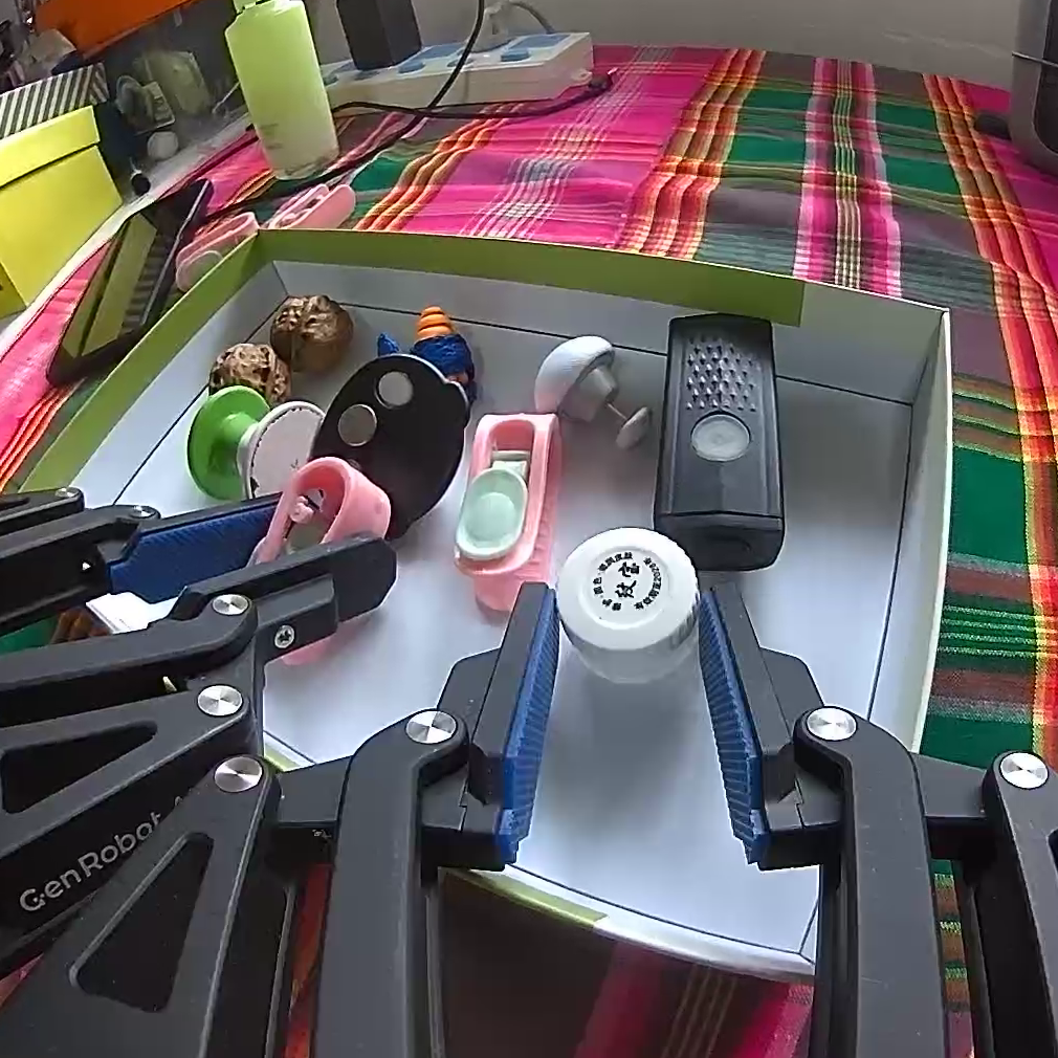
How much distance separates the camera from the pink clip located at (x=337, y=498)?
13.9 cm
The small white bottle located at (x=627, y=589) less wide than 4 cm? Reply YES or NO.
YES
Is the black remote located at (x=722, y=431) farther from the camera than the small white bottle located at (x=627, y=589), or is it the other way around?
The black remote
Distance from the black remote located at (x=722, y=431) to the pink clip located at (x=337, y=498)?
9.0 cm
